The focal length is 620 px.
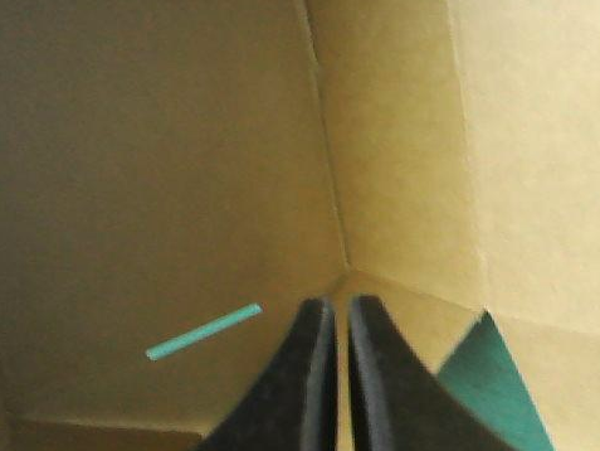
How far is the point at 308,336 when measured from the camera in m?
0.10

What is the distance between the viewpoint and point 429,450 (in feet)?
0.23

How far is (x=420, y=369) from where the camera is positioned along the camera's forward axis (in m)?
0.09

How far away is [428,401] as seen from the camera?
8.2 centimetres

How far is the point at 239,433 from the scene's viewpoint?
77mm

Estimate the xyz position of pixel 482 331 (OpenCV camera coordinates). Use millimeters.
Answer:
(89, 52, 306)

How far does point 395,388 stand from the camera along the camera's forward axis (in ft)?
0.28

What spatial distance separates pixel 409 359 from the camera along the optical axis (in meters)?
0.09

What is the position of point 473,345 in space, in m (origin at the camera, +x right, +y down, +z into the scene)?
(0.087, 0.060, 0.313)

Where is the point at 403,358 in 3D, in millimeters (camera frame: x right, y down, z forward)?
(15, 19, 93)

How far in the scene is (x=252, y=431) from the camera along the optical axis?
0.08m

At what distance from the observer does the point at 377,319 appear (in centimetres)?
10.6
